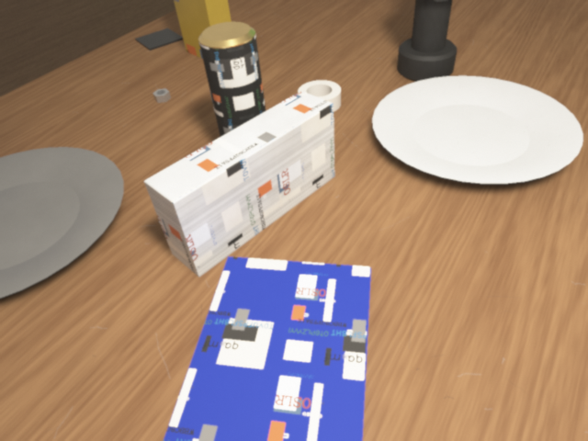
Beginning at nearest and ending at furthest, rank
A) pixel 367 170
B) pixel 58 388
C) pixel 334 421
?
pixel 334 421
pixel 58 388
pixel 367 170

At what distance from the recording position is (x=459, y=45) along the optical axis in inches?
26.12

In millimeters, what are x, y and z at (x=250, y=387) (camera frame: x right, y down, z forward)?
(-28, 108, 292)

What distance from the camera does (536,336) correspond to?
0.32m

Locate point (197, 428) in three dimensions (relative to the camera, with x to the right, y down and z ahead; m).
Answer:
(-0.059, 0.127, 0.275)

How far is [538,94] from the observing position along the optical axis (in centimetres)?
51.5

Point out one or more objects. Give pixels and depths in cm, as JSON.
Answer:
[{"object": "tile", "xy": [159, 39], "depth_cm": 76.3}, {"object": "can", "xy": [232, 73], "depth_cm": 41.7}, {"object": "plate", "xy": [478, 130], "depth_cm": 49.6}, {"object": "box", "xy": [244, 180], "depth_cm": 36.4}]

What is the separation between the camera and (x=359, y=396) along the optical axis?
11.10 inches

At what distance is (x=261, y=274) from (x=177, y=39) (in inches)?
21.81

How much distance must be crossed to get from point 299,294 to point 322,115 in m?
0.16

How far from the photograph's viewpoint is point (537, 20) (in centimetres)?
70.6

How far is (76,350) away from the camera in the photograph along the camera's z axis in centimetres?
33.6

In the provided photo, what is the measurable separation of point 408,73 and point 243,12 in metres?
0.40

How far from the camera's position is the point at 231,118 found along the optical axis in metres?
0.45

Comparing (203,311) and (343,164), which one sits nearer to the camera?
(203,311)

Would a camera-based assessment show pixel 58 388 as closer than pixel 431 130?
Yes

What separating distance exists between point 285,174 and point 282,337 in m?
0.15

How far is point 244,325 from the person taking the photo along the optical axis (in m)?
0.33
